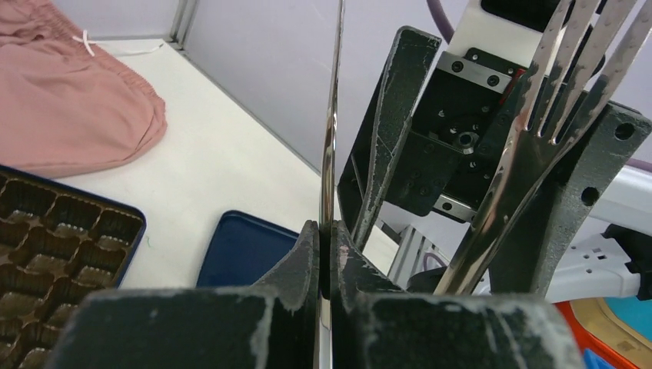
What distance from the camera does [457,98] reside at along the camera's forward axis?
0.583ft

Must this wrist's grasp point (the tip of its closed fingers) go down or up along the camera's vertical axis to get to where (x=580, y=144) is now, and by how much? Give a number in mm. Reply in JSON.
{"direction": "up", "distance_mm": 38}

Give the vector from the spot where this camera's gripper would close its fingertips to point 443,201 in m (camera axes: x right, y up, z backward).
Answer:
(0.072, 0.009, -0.060)

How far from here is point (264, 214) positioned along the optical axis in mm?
556

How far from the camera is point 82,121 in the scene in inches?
17.13

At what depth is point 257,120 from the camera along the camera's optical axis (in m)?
0.80

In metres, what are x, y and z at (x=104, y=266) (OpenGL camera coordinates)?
(-0.236, -0.084, -0.343)

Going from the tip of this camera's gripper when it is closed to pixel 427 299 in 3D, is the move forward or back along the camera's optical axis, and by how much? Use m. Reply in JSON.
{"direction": "back", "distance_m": 0.116}

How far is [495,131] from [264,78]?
68.3 cm

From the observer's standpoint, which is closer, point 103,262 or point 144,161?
point 103,262

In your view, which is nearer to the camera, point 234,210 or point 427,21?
point 234,210

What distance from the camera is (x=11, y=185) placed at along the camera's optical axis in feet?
1.08

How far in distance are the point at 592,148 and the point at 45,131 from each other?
54.7cm

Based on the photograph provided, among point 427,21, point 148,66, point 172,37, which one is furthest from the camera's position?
point 172,37

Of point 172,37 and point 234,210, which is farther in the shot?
point 172,37

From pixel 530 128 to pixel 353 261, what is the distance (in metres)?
0.13

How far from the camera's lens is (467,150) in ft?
0.61

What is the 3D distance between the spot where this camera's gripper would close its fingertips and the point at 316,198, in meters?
0.51

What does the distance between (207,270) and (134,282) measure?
3.33 inches

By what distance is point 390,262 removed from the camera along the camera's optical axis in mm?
654

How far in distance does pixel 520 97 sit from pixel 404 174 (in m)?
0.07

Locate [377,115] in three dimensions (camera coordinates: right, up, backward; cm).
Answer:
(2.3, 3.5, -16.4)

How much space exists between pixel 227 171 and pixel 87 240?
0.27m

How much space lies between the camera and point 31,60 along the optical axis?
0.45 meters

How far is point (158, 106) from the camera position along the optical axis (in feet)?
1.79

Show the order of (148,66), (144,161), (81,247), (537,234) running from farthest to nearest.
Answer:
(148,66), (144,161), (81,247), (537,234)

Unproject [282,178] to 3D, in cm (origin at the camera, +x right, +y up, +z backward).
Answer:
(-9.4, 1.4, -64.4)
